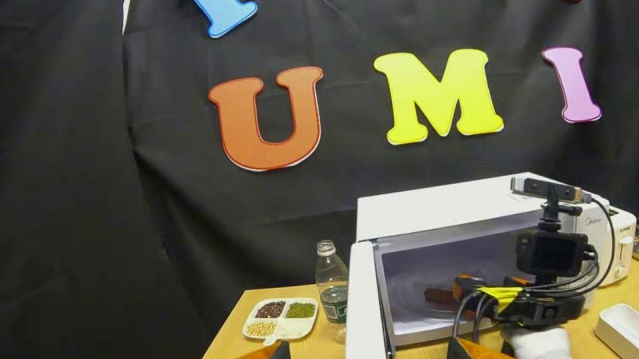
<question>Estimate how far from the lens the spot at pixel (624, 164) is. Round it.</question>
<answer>Roughly 72 centimeters.</answer>
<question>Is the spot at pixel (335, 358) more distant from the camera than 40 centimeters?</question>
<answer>yes</answer>
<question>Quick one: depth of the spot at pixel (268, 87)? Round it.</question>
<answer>About 83 centimeters from the camera.</answer>
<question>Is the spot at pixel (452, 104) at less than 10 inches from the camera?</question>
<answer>no</answer>
